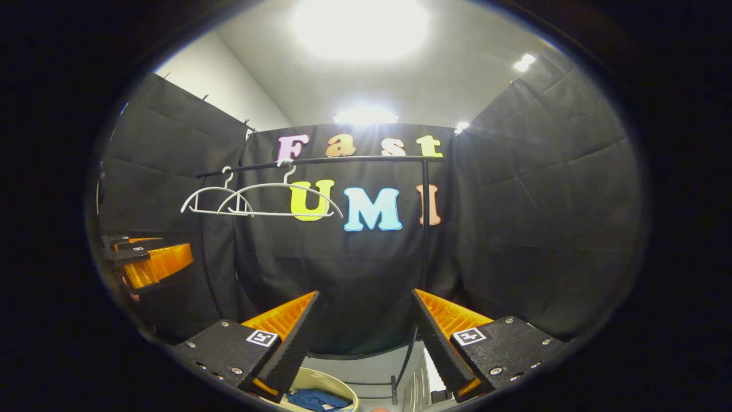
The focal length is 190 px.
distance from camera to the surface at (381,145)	50.1 in
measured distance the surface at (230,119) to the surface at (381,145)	51.2 in
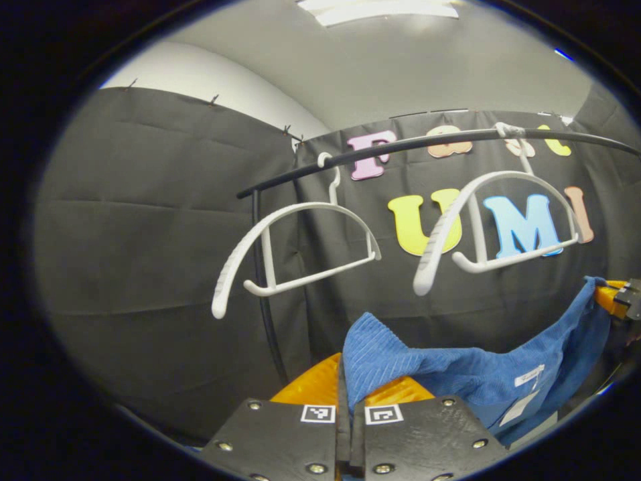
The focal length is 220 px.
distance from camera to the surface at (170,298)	23.9 in
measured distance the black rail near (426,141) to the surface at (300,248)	37.9 in
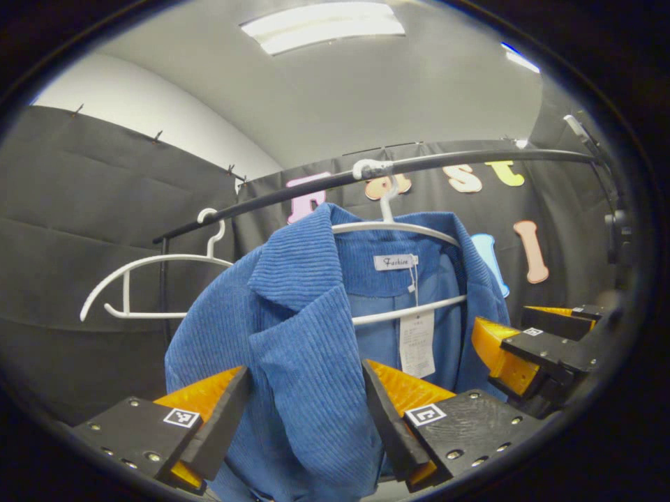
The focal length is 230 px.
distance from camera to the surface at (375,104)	79.5 in
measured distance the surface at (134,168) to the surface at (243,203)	39.4 in
